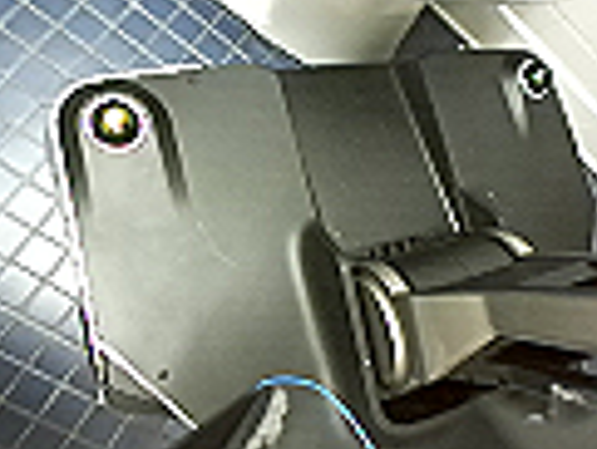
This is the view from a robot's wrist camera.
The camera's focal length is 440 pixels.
measured depth of the floor at (x=2, y=268) ... 638 millimetres
the spot at (x=170, y=56) depth (from camera) ... 738 millimetres
the spot at (x=402, y=352) observed depth ... 365 millimetres
the spot at (x=540, y=155) z distance from camera ... 573 millimetres
the floor at (x=2, y=268) ↔ the spot at (x=170, y=56) distance ... 400 millimetres
camera range to the spot at (x=288, y=76) ... 559 millimetres
